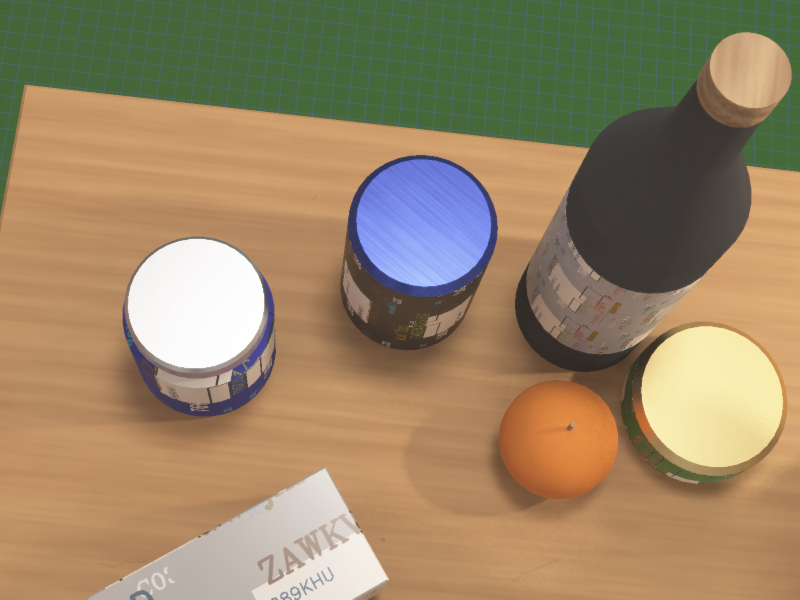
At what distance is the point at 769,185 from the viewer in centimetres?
81.5

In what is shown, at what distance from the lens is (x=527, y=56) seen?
5.504ft

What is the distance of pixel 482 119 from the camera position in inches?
64.91

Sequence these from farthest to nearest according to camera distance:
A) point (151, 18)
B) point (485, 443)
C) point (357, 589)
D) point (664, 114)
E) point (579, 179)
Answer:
point (151, 18), point (485, 443), point (357, 589), point (579, 179), point (664, 114)

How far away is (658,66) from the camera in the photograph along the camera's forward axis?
168.8 centimetres

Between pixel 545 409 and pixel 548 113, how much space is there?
99.5cm

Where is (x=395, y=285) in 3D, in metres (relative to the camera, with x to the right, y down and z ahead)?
(-0.002, -0.007, 0.666)

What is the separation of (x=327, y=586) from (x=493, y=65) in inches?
43.57

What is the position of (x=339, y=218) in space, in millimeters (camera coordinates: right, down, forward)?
(-35, -47, 788)

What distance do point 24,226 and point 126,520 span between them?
0.577 ft

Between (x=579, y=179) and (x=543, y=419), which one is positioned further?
(x=543, y=419)

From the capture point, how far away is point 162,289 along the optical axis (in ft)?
2.20

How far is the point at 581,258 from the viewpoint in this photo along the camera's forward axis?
0.63m

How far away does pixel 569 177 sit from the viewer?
806 millimetres

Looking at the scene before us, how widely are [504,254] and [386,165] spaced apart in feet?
0.43

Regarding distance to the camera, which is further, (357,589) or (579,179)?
(357,589)

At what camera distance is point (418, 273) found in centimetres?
66.6

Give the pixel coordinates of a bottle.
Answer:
(649,212)
